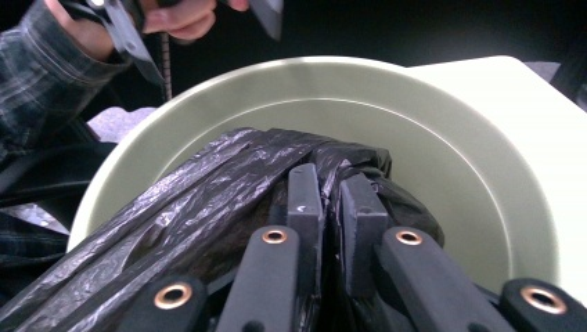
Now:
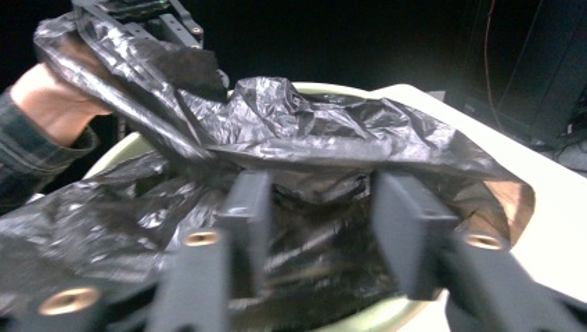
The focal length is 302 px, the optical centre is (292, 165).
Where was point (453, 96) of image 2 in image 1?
[569, 72]
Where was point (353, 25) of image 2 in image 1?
out of view
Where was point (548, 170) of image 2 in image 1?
out of view
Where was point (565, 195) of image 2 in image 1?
out of view
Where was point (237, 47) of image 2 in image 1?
out of view
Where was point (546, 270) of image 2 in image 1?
out of view
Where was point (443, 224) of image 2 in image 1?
on the gripper
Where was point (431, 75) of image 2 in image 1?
[547, 42]
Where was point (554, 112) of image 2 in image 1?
out of view
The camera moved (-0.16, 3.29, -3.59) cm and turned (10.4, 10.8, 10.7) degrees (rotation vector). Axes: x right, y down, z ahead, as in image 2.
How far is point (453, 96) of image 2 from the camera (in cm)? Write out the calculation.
In image 1: (569, 72)
Lens distortion: small
Without the rotation = (569, 72) rotated by (-10.4, -10.8, -10.7) degrees = (457, 101)
Shift in y = 101 - 96 = 5 px, too small to triangulate
Depth by eye: about 159.9 cm
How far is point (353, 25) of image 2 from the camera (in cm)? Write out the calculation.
In image 1: out of view, so can't triangulate
Depth by eye: about 127.3 cm
